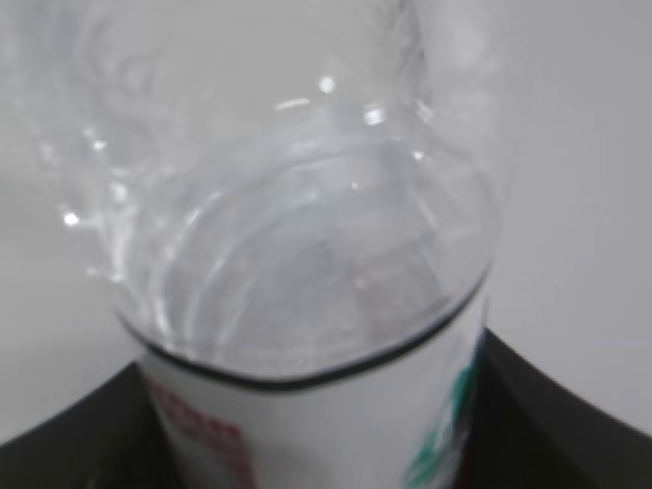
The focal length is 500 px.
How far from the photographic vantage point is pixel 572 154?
0.290 m

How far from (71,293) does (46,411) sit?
0.046m

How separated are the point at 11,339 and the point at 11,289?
19mm

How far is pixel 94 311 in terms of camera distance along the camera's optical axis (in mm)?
210

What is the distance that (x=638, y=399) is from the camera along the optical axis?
0.841ft

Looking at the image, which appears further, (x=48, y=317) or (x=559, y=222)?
(x=559, y=222)

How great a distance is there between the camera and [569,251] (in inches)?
10.99

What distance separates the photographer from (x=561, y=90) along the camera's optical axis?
0.297 m

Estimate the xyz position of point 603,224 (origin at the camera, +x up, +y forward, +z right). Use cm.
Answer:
(0.1, 27.7, 15.1)

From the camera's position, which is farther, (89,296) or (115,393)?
(89,296)

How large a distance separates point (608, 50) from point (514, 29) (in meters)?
0.055

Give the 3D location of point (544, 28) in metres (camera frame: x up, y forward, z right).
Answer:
(0.120, 0.305, 0.131)

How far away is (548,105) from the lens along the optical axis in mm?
299

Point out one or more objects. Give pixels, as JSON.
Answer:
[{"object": "bottle", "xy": [307, 265]}]

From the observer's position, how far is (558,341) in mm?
272

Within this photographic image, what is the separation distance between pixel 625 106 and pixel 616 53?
0.031 meters

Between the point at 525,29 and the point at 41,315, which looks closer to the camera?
the point at 41,315

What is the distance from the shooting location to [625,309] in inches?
10.41
